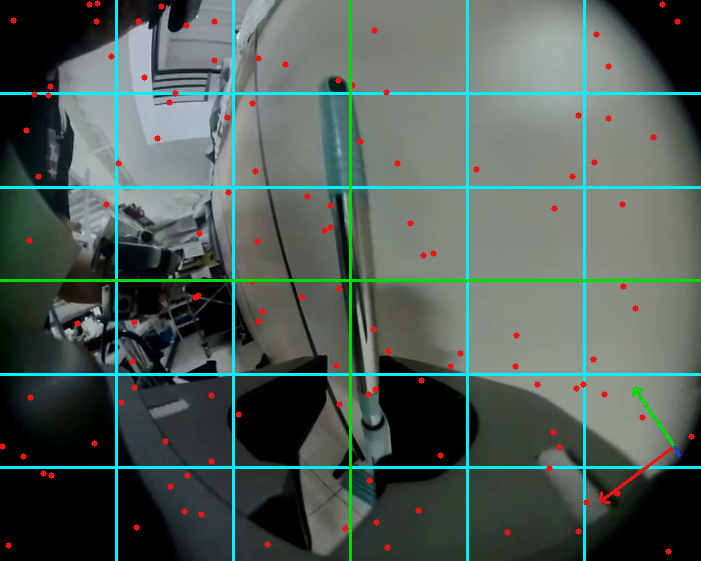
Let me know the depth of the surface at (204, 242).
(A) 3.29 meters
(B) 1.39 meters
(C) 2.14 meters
C
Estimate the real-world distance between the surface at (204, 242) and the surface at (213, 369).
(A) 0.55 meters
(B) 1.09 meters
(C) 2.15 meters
C
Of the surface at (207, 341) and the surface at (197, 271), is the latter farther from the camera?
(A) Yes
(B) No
A
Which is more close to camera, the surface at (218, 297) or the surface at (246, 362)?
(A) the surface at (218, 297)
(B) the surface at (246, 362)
B
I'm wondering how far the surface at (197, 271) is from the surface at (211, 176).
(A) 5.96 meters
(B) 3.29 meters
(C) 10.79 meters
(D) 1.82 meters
D
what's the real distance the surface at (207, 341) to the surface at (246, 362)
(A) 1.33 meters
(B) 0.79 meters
B
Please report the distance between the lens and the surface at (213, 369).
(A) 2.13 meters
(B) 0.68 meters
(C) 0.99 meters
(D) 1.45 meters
C
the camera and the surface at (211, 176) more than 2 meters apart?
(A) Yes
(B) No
B
